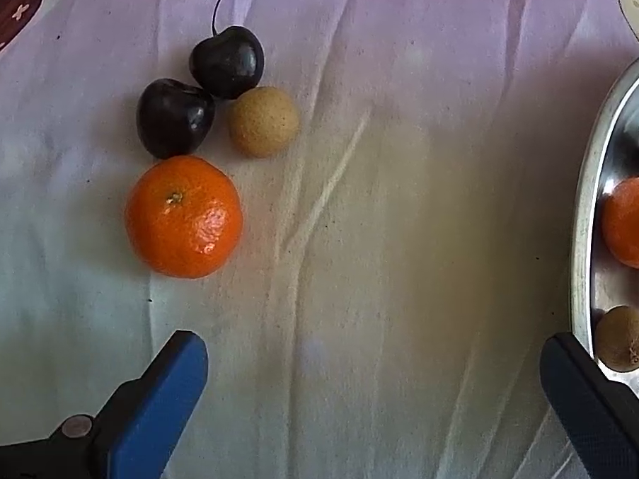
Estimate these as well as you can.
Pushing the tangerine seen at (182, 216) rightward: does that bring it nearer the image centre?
yes

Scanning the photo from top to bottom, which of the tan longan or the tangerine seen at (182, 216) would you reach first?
the tan longan

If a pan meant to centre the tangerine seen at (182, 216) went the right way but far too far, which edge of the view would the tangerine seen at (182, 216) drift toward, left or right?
right

